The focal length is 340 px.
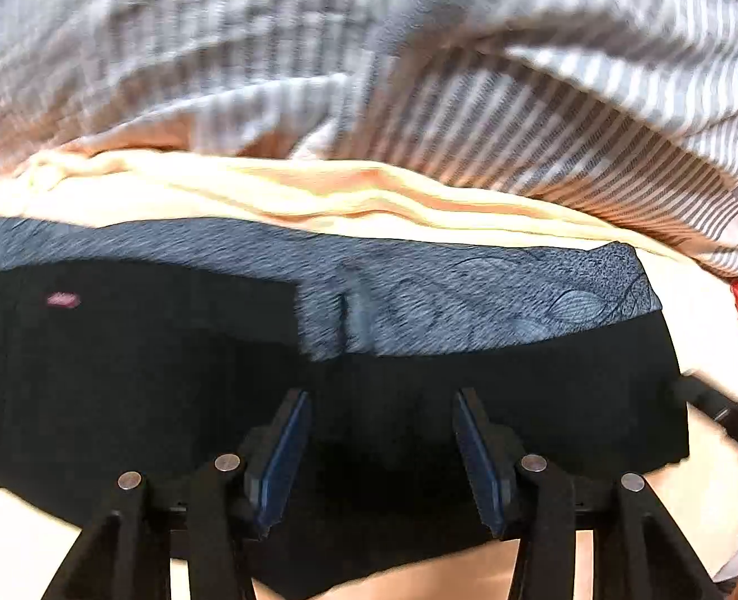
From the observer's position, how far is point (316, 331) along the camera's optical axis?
17.5 centimetres

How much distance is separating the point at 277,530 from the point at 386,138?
0.746 ft

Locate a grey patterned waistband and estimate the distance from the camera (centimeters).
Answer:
[462,294], 18.2 centimeters

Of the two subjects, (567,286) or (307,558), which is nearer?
(307,558)

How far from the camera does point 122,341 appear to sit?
0.477 feet

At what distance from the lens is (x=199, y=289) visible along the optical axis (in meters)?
0.165

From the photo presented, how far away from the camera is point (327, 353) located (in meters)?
0.172

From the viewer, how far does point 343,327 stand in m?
0.172

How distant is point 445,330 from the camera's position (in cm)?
17.3

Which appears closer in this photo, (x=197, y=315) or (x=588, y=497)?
(x=588, y=497)

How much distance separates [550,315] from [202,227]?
201mm

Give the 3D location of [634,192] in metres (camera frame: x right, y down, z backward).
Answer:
(0.208, -0.086, -0.203)

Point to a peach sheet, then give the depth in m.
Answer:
(322,193), 0.212 m

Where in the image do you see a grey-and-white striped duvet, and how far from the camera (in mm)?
(490, 65), 148 mm

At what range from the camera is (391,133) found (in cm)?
19.3

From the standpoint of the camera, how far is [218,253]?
172 mm

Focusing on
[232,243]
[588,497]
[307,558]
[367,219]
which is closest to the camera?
[588,497]

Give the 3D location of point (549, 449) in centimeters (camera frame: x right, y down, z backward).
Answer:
(9.2, 7.6, -14.7)

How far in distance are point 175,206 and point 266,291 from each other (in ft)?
0.297

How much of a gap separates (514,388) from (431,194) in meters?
0.137
